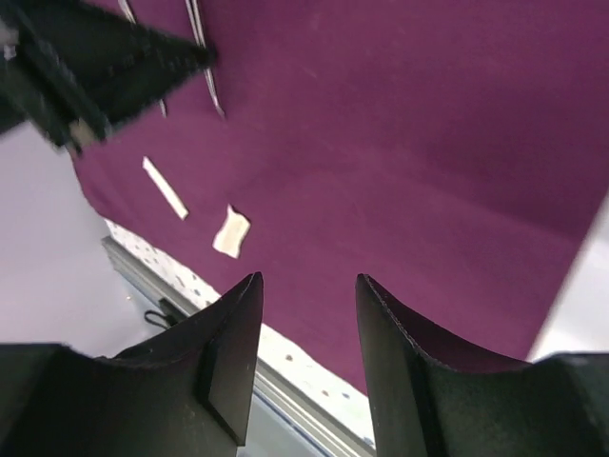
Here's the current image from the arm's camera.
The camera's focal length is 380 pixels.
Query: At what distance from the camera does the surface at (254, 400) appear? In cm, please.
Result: 55 cm, roughly.
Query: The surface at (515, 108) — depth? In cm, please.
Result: Looks like 14 cm.
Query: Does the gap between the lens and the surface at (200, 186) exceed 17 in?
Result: no
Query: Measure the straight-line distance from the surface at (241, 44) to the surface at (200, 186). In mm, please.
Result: They're about 145 mm apart.
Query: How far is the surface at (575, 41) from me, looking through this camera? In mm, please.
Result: Depth: 116 mm.
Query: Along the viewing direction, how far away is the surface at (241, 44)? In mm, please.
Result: I'd estimate 211 mm.
